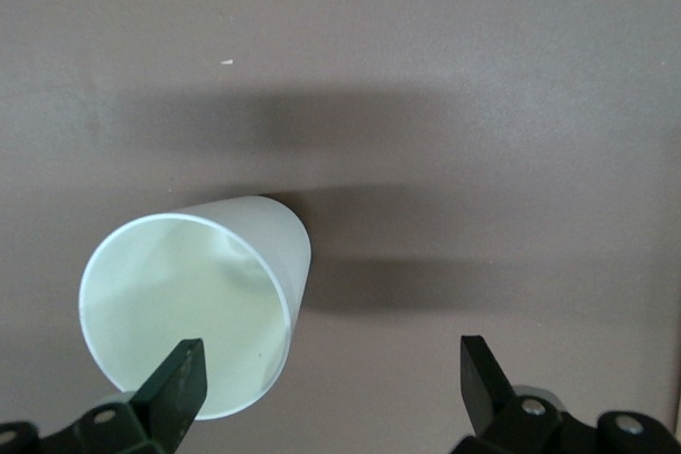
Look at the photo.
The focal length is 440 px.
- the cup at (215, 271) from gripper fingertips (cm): 9
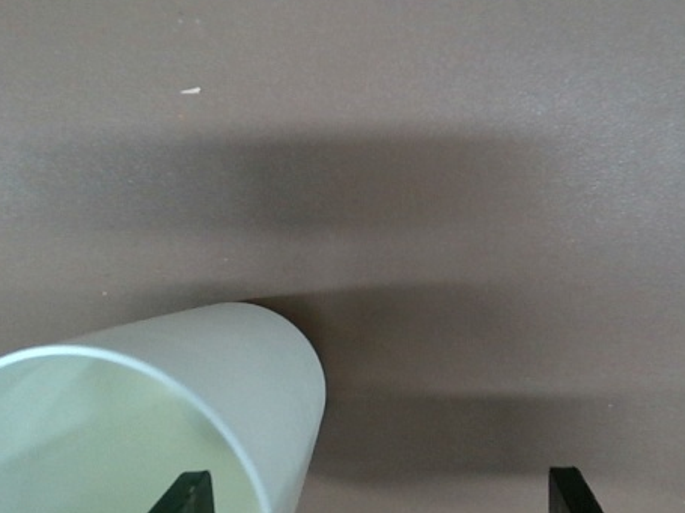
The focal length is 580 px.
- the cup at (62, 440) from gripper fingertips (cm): 9
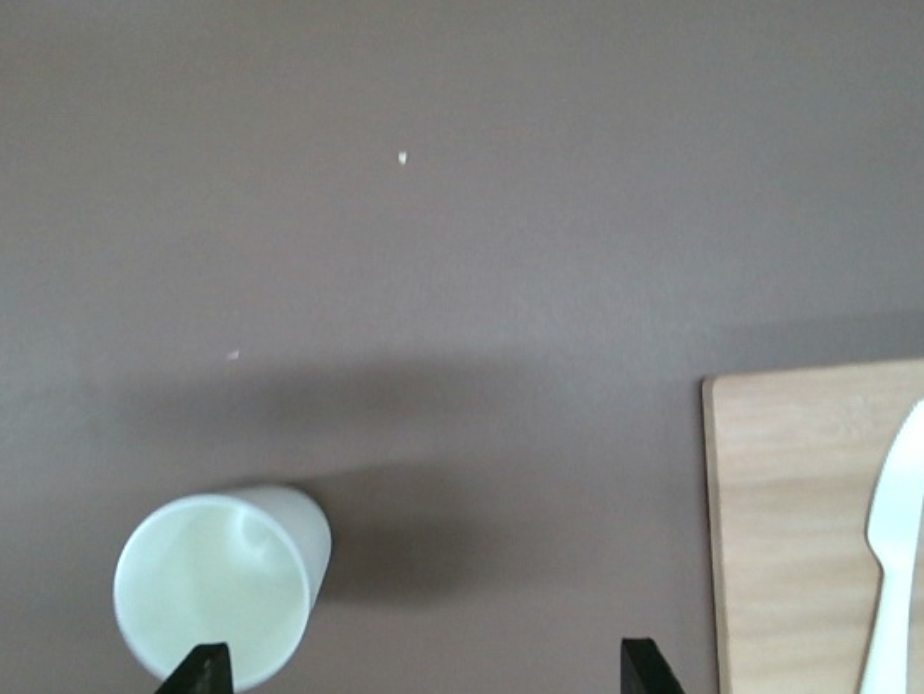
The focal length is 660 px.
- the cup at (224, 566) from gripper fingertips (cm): 19
